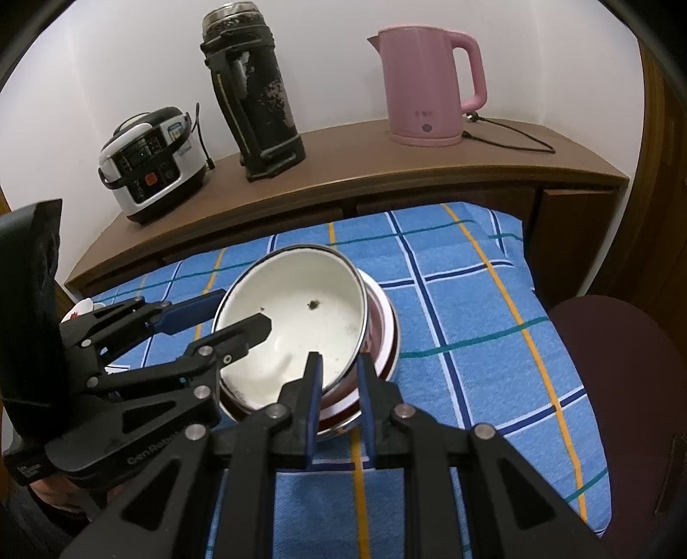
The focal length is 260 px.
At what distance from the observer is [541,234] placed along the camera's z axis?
38.9 cm

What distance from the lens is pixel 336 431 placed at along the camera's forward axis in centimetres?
12.3

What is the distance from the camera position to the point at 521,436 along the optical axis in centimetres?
13.5

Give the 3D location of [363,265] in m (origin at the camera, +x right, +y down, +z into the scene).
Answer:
(0.029, -0.030, 0.278)

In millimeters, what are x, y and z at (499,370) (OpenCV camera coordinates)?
(131, 61, 175)

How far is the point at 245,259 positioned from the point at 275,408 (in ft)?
0.930

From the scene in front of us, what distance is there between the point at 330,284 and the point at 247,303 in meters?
0.063

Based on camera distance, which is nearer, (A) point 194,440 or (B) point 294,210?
(A) point 194,440

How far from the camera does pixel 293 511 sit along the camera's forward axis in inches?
5.29

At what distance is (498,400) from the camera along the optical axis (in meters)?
0.159

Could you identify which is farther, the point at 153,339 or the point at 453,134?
the point at 453,134

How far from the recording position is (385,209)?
369 millimetres

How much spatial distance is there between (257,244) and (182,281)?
12.3 cm

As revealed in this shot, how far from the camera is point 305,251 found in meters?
0.176

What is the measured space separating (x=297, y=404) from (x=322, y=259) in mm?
108

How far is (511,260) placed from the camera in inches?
10.89

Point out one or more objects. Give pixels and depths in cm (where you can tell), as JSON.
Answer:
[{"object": "white enamel bowl", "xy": [296, 310], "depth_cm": 19.2}, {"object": "dark red seat", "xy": [623, 366]}]

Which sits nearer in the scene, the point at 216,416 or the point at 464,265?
the point at 216,416
